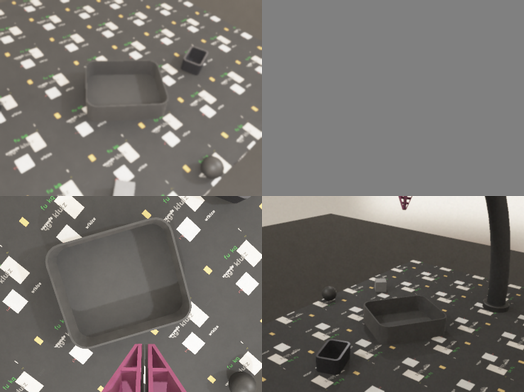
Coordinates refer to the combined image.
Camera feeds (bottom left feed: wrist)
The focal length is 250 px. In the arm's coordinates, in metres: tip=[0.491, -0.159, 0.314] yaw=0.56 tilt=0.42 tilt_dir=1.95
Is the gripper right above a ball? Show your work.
Ball: at (242, 385)
Spot straight below the gripper: (130, 281)
Gap right in the picture ≈ 0.205 m
Gap up in the picture ≈ -0.185 m
Picture right, in the arm's axes = (cos(yaw), sin(yaw)) = (cos(0.56), sin(0.56)) = (0.847, 0.531)
Picture up, in the arm's axes = (-sin(yaw), cos(yaw)) = (-0.531, 0.847)
Move = gap right × picture right + gap up × picture up = 0.205 × (0.847, 0.531) + (-0.185) × (-0.531, 0.847) = (0.272, -0.048) m
Target = tip + move = (0.491, -0.159) + (0.272, -0.048) = (0.763, -0.207) m
Distance to move = √(0.272² + (-0.048)²) = 0.276 m
Lined up (within 0.02 m)? 0.276 ≥ 0.02, so no
